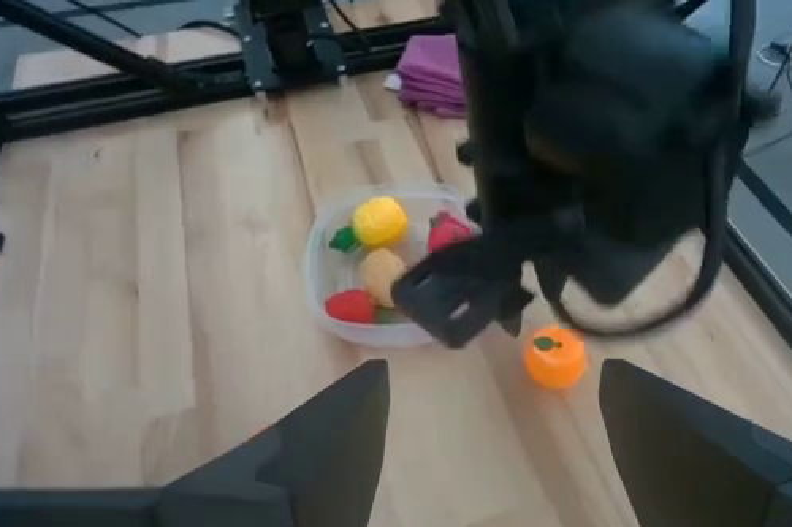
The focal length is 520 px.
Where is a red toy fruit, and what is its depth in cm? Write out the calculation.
Pixel: (350, 307)
Edges: (325, 306), (374, 306)
Apparent span = 374 - 325 = 49 px
Physical span ≈ 4.4 cm
Depth = focal length · physical span / apparent span = 520 · 4.4 / 49 = 46.7 cm
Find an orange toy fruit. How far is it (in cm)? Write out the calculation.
Pixel: (555, 353)
Edges: (533, 336), (577, 381)
Apparent span = √((577 - 533)² + (381 - 336)²) = 63 px
Physical span ≈ 5.2 cm
Depth = focal length · physical span / apparent span = 520 · 5.2 / 63 = 42.9 cm
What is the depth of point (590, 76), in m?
0.186
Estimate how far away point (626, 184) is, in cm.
18.0
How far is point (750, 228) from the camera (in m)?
1.653
